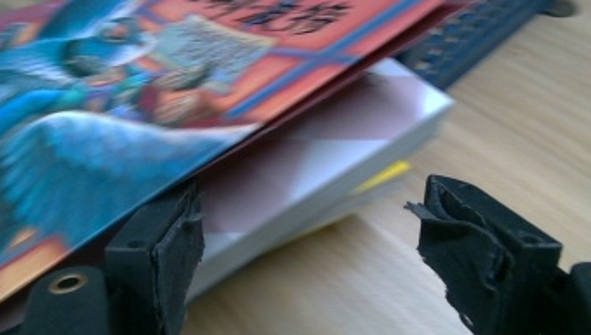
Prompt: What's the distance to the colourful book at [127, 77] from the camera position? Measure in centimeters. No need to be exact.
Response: 15 centimeters.

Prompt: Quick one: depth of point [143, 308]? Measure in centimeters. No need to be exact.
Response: 6 centimeters.

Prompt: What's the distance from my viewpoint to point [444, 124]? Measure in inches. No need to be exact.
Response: 10 inches.

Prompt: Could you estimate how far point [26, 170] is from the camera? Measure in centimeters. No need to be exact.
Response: 11 centimeters.

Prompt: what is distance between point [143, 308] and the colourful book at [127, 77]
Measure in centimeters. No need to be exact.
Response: 11 centimeters.

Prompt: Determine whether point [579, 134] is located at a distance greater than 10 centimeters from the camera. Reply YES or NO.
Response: YES.

